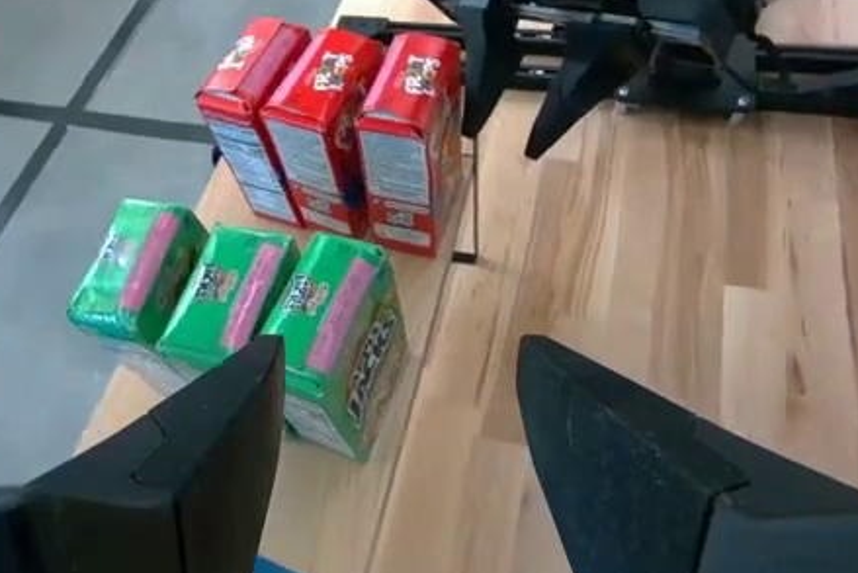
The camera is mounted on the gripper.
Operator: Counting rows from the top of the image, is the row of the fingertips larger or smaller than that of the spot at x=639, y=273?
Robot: larger
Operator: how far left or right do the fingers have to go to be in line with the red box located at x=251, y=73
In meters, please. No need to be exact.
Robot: left: 0.07 meters
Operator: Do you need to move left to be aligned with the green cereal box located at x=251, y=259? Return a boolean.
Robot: true
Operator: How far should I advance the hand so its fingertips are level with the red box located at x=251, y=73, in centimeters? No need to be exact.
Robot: about 28 centimeters
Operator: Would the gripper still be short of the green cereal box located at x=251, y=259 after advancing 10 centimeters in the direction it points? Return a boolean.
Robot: true
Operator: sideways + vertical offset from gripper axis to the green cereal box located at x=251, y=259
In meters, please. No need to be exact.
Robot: left: 0.06 meters and down: 0.05 meters
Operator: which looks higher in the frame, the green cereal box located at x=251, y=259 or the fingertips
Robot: the green cereal box located at x=251, y=259
